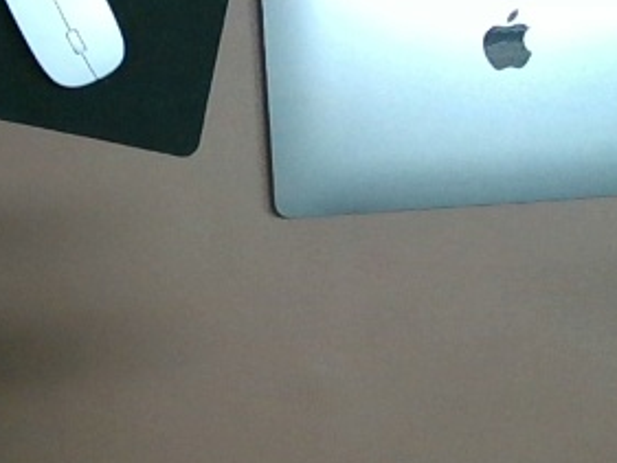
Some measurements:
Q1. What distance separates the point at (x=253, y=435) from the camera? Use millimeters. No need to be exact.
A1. 599

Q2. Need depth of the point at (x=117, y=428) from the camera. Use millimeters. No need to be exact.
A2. 588

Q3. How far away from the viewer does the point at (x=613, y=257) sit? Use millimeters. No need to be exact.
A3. 597

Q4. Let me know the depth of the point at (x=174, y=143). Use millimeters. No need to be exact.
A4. 549

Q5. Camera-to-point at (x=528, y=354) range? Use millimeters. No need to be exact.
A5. 606

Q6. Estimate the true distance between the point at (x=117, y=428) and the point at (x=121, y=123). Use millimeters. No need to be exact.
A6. 213

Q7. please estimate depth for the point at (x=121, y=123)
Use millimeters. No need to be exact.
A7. 543

